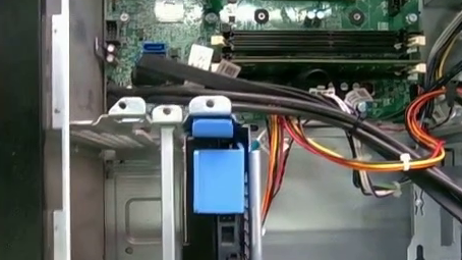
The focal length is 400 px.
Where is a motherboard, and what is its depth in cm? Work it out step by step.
Position in the image: (309, 5)
Opposite edges: (105, 20), (418, 20)
Span in pixels = 418 - 105 = 313 px
Real span ≈ 24.0 cm
Depth = focal length × real span / span in pixels = 400 × 24.0 / 313 = 30.7 cm
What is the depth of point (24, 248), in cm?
14.7
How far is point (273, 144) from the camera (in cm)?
24.8
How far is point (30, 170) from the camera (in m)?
0.148
